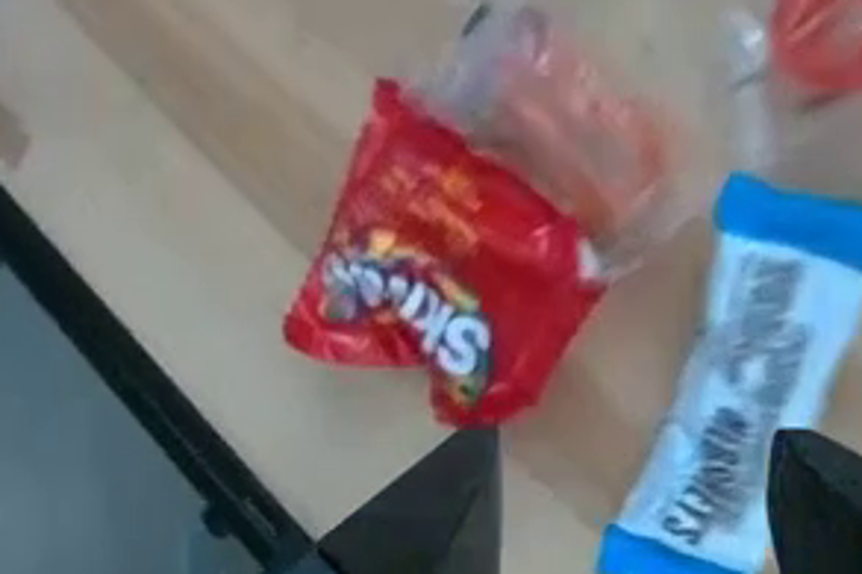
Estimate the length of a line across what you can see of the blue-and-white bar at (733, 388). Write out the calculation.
Actual span ≈ 2.8 cm
Edge pixels: (683, 372), (820, 418)
Span in pixels = sqrt((820 - 683)^2 + (418 - 372)^2) = 145 px
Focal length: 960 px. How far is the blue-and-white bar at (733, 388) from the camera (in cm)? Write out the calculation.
Depth = focal length * actual span / span in pixels = 960 * 2.8 / 145 = 18.5 cm
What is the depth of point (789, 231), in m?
0.176
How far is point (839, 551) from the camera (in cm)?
8.8
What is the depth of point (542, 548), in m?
0.229
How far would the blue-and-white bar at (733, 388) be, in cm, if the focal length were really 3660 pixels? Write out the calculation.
Depth = focal length * actual span / span in pixels = 3660 * 2.8 / 145 = 70.7 cm
